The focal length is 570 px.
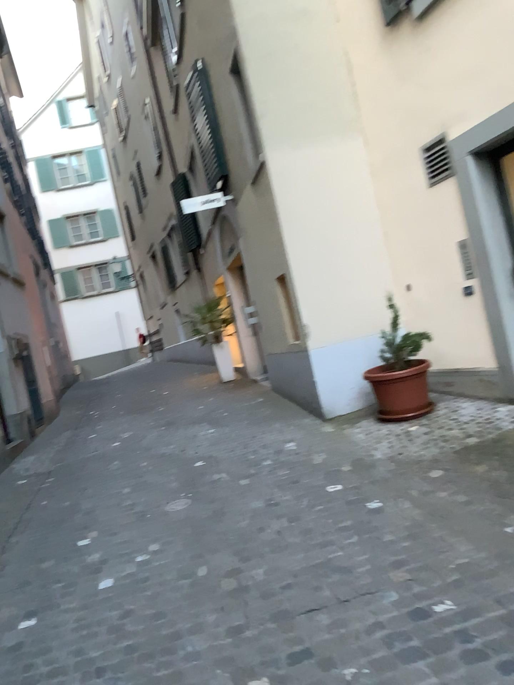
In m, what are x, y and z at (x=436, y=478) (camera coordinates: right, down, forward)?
(1.13, 0.90, 3.55)

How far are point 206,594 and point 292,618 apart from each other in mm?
509

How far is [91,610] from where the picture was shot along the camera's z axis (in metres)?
2.78

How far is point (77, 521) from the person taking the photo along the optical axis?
409 centimetres

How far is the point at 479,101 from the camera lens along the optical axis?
4348mm

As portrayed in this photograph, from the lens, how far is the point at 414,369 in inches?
192

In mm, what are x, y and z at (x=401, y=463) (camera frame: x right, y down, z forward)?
(1014, 890, 3963)

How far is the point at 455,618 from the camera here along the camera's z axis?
2188mm

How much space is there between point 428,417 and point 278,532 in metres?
2.06

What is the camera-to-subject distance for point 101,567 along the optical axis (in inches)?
128

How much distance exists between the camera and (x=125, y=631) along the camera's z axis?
8.30 feet

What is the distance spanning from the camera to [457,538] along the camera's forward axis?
2.78 metres

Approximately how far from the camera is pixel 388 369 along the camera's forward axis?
4.96m

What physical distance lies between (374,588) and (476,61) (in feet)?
12.7

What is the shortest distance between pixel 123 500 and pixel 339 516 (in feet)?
6.11

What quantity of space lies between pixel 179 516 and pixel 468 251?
10.2 feet

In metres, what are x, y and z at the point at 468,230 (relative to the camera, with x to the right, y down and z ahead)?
(1.72, -0.85, 4.59)
